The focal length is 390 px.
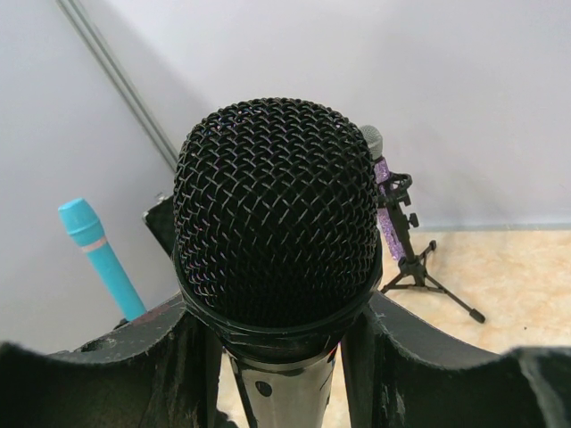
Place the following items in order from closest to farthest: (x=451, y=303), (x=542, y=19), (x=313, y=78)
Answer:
1. (x=542, y=19)
2. (x=451, y=303)
3. (x=313, y=78)

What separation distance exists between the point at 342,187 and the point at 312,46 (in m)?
0.67

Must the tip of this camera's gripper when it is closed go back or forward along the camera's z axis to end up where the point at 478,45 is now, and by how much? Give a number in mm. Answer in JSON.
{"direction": "forward", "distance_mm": 394}

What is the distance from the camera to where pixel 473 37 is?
0.54 metres

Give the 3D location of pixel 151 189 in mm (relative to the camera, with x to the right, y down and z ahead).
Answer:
(-345, -63, 999)

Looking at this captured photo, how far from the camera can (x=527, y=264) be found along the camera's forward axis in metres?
0.59

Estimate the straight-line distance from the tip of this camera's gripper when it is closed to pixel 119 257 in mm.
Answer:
876

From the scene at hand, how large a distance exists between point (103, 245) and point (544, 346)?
611 millimetres

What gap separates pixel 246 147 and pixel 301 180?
12 mm

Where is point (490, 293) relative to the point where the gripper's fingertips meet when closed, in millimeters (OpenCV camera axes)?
(315, 101, 431)

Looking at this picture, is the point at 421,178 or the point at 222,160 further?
the point at 421,178

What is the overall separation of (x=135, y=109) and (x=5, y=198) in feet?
1.16

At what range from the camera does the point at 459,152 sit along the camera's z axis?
65.9 cm

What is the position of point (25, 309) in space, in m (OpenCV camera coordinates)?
(-0.518, 0.191, 0.769)

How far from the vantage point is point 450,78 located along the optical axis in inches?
23.19

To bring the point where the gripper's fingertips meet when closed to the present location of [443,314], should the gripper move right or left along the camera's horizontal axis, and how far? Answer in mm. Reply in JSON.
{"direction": "right", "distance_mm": 245}

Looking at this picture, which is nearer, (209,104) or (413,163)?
(413,163)

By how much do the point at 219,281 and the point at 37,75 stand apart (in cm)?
93.9

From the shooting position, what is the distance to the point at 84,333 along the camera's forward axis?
853mm

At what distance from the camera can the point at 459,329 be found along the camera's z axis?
55.5 centimetres

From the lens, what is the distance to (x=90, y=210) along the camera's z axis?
546 mm

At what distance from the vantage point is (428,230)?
2.484 feet

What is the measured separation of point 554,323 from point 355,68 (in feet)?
1.60

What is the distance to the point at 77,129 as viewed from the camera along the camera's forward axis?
34.02 inches

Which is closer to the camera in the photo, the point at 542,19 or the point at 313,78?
the point at 542,19

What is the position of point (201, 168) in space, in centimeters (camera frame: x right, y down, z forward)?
(-1.5, -0.8, 7.1)

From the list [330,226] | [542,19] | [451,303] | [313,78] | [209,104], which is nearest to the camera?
[330,226]
